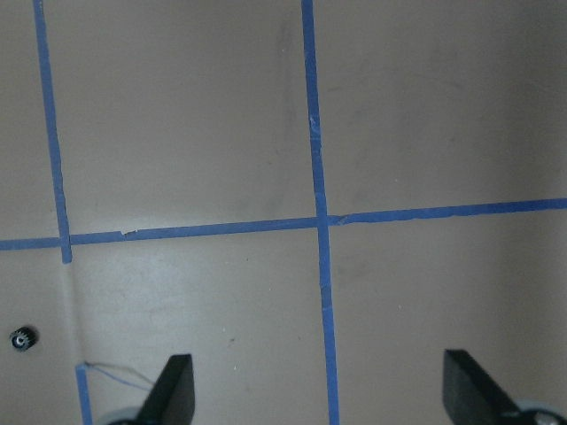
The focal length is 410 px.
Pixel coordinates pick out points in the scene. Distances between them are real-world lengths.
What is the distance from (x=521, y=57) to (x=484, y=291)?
21.7 cm

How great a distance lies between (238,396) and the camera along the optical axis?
40.5cm

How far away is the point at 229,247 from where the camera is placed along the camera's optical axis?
390 millimetres

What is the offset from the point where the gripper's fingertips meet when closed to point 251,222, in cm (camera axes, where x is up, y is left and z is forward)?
(4.8, 4.4, 22.7)

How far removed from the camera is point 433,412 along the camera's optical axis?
1.322ft

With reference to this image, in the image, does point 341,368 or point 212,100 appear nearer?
point 212,100

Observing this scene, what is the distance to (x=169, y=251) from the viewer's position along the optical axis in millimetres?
391

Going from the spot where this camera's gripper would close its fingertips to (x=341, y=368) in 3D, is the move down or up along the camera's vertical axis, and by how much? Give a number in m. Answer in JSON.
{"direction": "down", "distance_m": 0.094}

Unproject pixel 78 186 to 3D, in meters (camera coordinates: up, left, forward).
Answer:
(0.025, 0.194, 0.386)

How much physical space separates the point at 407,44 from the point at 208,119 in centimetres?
19.0

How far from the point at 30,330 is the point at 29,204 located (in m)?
0.124

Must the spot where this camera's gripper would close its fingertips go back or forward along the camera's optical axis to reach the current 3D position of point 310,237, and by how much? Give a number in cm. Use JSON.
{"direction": "forward", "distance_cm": 22.7}

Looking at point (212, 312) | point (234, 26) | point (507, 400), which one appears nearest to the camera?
point (507, 400)

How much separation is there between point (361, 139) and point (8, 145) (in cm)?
32.8

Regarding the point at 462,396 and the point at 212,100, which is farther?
the point at 212,100

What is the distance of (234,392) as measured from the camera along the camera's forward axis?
1.327 feet

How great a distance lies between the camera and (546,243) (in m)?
0.384

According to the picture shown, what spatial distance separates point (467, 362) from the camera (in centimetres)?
13.2

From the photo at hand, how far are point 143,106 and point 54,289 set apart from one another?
19.6 cm

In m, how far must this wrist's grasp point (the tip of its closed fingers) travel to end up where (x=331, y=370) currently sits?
0.261

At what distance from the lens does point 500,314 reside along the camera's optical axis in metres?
0.392

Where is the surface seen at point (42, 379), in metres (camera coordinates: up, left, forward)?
(-0.166, 0.241, 0.406)

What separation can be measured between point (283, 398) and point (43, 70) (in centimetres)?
38.3

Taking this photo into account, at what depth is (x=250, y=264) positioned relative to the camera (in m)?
0.391

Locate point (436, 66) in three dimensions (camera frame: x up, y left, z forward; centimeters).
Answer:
(13.1, -13.5, 36.9)

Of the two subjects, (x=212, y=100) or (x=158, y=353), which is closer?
(x=212, y=100)

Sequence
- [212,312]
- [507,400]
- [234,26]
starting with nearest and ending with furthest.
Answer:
[507,400] → [234,26] → [212,312]
